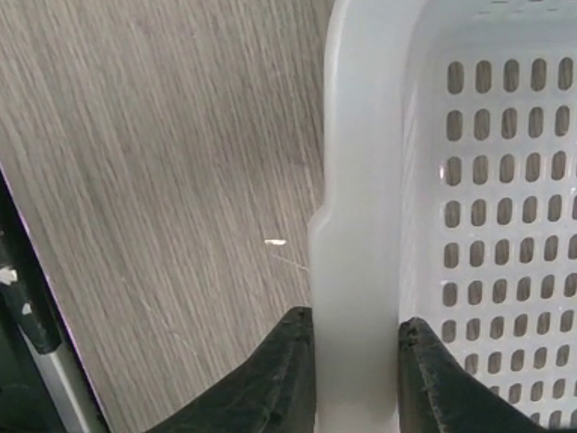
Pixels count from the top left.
The scene depth at the point at x=369, y=98 is 12.8 centimetres.
When the point at x=386, y=287 and the point at x=574, y=237 are compared by distance to the camera, the closer is the point at x=386, y=287.
From the lens, the point at x=225, y=243 is about 26.9 centimetres away.
The 3D distance between the point at x=574, y=237 and the point at x=369, y=98 comes to 10.8 centimetres.
The distance from the camera to the point at x=199, y=291 comes out to 27.8 centimetres.
The point at x=386, y=168 appears at a camera distance of 13.2 centimetres.
From the lens, the point at x=457, y=95 is about 18.4 centimetres away.
